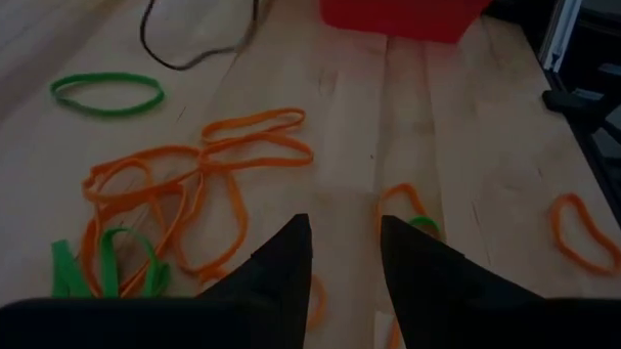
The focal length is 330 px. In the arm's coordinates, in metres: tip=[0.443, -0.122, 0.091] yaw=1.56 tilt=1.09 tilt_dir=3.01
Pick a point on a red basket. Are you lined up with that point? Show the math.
Red basket: at (424, 13)
Where the gripper would land if lowered vertically: (302, 318)
Error right in the image ≈ 0.111 m
Error up in the image ≈ 0.304 m
Image right, in the arm's axes = (cos(yaw), sin(yaw)) = (cos(1.56), sin(1.56)) = (0.011, 1.000)
Image up, in the arm's axes = (-sin(yaw), cos(yaw)) = (-1.000, 0.011)
Move = error right · image right + error up · image up = 0.111 · (0.011, 1.000) + 0.304 · (-1.000, 0.011) = (-0.303, 0.114) m
Target = tip + move = (0.443, -0.122) + (-0.303, 0.114) = (0.140, -0.008) m
Distance to move = √((-0.303)² + 0.114²) = 0.324 m
Lined up (within 0.02 m)? 0.324 ≥ 0.02, so no
